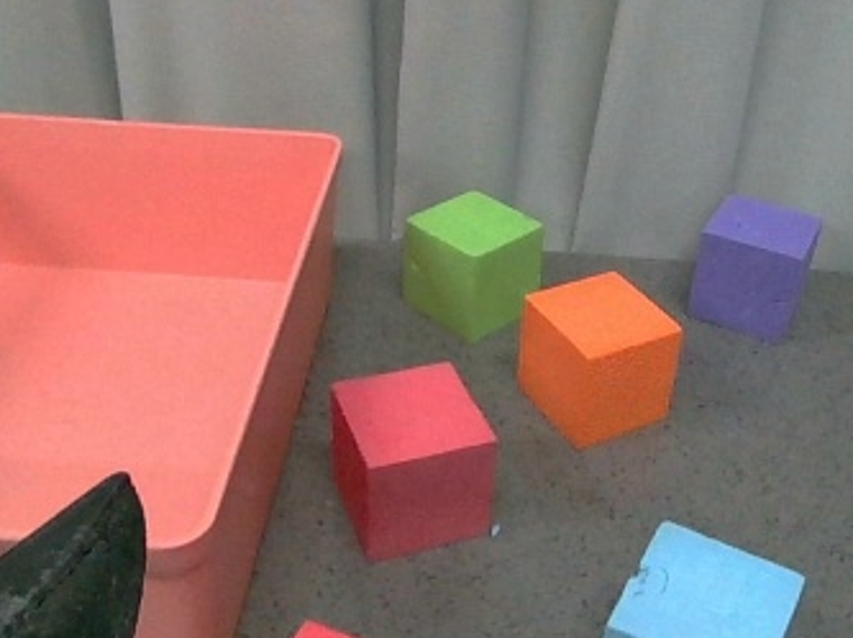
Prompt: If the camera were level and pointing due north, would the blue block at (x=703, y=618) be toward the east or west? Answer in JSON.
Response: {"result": "east"}

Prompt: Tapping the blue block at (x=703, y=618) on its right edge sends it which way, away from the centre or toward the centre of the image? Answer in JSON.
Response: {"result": "toward the centre"}

